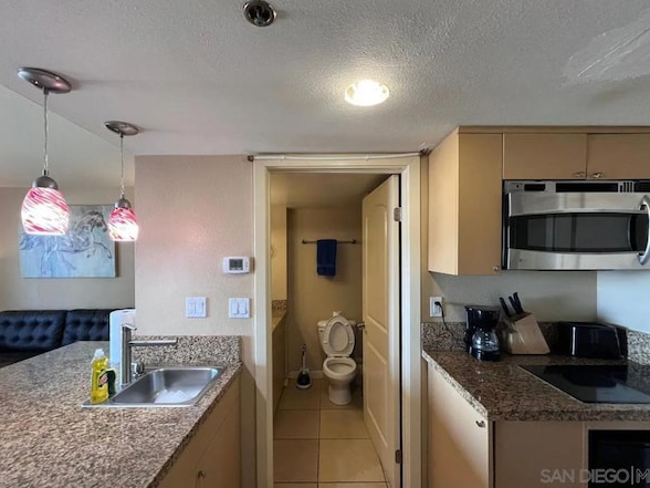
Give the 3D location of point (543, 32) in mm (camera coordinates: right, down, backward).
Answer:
(578, -559, -863)

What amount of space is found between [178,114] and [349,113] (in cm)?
72

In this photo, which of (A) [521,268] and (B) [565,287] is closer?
(A) [521,268]

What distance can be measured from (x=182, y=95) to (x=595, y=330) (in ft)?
7.47

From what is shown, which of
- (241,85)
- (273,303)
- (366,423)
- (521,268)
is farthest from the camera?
(273,303)

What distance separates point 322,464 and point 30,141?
303cm

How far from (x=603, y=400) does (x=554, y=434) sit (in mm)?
249

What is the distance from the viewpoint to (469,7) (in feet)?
2.54

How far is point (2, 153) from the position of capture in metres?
2.49

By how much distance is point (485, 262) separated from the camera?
1.56 m

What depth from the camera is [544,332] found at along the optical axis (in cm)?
187

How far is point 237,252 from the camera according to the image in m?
1.90

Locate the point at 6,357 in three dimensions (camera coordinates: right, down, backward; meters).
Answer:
(-3.19, 1.14, -3.20)

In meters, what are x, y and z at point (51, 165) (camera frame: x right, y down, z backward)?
(-2.38, -0.68, -2.79)

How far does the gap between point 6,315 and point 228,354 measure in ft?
10.8

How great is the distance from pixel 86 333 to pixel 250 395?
103 inches

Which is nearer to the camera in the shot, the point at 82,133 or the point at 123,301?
the point at 82,133

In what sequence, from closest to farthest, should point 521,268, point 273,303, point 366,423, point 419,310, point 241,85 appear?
point 241,85
point 521,268
point 419,310
point 366,423
point 273,303

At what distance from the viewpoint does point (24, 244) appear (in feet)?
11.8

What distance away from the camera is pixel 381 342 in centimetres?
223

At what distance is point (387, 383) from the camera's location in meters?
2.11

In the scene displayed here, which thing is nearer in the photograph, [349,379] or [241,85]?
[241,85]

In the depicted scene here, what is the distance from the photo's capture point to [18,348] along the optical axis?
11.2ft
